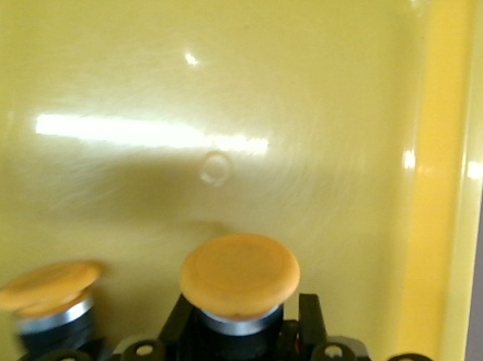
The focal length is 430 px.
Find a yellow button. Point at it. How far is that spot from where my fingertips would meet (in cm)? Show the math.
Where the fingertips would meet: pixel (252, 320), depth: about 16.4 cm
Yellow button: pixel (241, 274), depth: about 13.6 cm
Forward = object depth - fingertip depth = 13.6 - 16.4 = -2.8 cm
Right of the fingertips: about -0.1 cm
Down from the fingertips: about -2.5 cm
Total distance = sqrt(forward^2 + right^2 + down^2) = sqrt((-2.8)^2 + (-0.1)^2 + (-2.5)^2) = 3.8 cm
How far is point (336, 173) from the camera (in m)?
0.23
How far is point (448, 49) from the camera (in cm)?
22.5
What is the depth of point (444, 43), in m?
0.23
